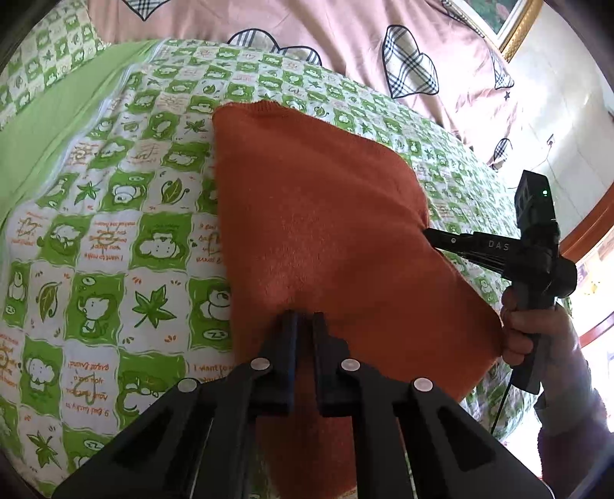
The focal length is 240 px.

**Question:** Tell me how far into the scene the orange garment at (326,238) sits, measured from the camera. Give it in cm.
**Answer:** 14.7 cm

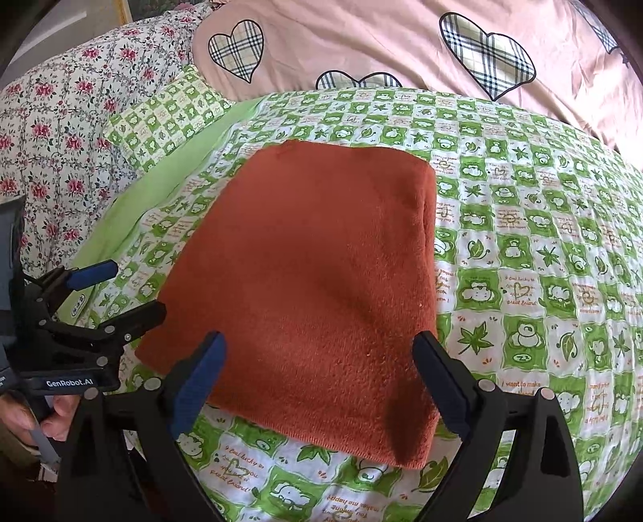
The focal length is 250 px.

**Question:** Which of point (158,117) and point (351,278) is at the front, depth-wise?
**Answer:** Point (351,278)

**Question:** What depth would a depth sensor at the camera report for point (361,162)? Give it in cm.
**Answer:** 23.5 cm

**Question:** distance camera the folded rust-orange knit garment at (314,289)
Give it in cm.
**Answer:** 16.3 cm

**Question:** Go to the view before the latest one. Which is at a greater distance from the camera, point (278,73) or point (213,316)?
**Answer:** Point (278,73)

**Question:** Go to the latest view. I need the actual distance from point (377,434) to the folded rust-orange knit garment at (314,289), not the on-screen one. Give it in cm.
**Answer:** 10.0 cm

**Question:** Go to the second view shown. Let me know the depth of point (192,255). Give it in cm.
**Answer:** 19.8 cm

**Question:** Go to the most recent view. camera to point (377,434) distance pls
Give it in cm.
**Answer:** 11.0 cm

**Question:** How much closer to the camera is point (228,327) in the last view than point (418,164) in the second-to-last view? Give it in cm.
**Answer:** 21.7 cm

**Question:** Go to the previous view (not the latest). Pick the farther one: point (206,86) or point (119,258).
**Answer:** Point (206,86)

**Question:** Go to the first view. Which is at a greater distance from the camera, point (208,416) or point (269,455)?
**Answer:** Point (269,455)

